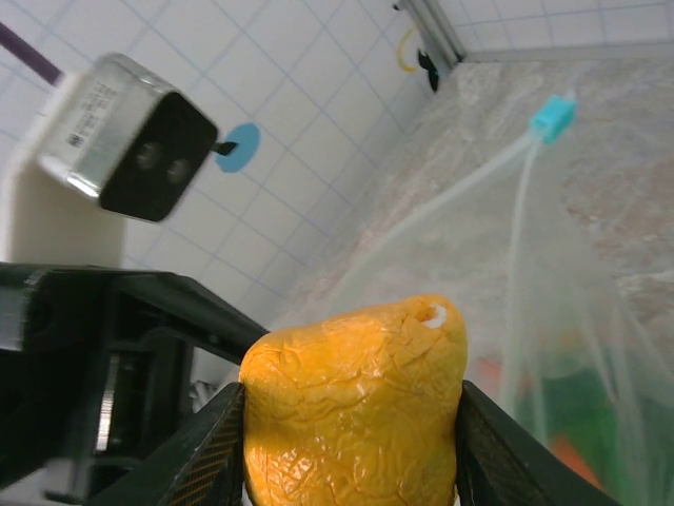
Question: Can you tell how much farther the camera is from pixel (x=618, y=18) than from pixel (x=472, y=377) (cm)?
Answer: roughly 8.5 centimeters

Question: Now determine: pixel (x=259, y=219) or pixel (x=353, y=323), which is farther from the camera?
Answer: pixel (x=259, y=219)

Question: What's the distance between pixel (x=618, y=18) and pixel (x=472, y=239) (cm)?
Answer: roughly 32.5 centimeters

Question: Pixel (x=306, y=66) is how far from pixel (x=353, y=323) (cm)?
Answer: roughly 61.5 centimeters

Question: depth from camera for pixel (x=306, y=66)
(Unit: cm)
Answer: roughly 62.6 centimeters

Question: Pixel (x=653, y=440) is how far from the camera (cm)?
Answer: roughly 29.5 centimeters

